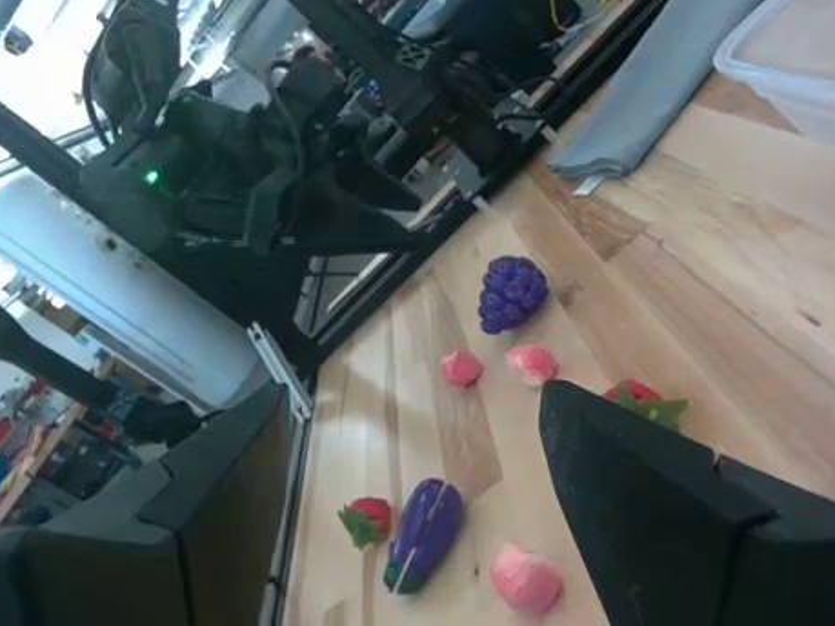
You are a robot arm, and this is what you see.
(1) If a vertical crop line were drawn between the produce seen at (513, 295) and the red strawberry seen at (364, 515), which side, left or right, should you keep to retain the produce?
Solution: Right.
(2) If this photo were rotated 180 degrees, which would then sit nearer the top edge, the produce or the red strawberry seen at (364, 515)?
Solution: The red strawberry.
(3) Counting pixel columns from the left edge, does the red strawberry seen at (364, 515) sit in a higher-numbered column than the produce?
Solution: No.
